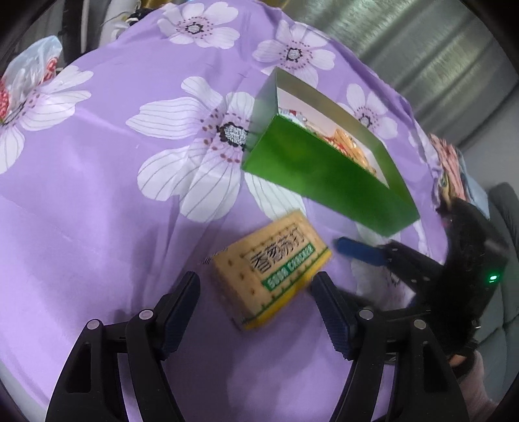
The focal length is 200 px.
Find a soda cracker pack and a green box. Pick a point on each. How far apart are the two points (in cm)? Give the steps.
Soda cracker pack: at (269, 266), depth: about 13.3 cm
Green box: at (324, 175), depth: about 19.0 cm
Gap in the image plane: about 9.7 cm
Depth gap = 19.0 - 13.3 = 5.7 cm
Total distance = sqrt(gap in the image plane^2 + depth gap^2) = sqrt(9.7^2 + 5.7^2) = 11.3 cm
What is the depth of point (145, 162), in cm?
14.1
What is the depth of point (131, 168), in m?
0.132
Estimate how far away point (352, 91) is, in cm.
45.9
